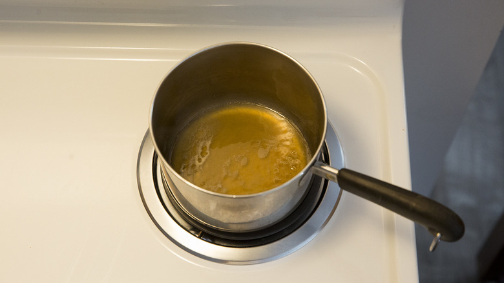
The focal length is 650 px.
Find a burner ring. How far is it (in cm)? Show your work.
Pixel: (224, 245)
Edges: (147, 210), (327, 220)
Size in the image = √((327 − 147)² + (220 − 210)²) = 180 px
Real size ≈ 16.9 cm
Distance = focal length × real size / size in the image = 650 × 16.9 / 180 = 61.0 cm
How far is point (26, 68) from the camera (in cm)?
68.7
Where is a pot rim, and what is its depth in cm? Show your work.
Pixel: (248, 195)
Edges: (148, 112), (324, 138)
Size in the image = √((324 − 148)² + (138 − 112)²) = 178 px
Real size ≈ 15.1 cm
Distance = focal length × real size / size in the image = 650 × 15.1 / 178 = 55.1 cm
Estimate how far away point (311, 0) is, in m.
0.678
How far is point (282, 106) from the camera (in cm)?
69.9
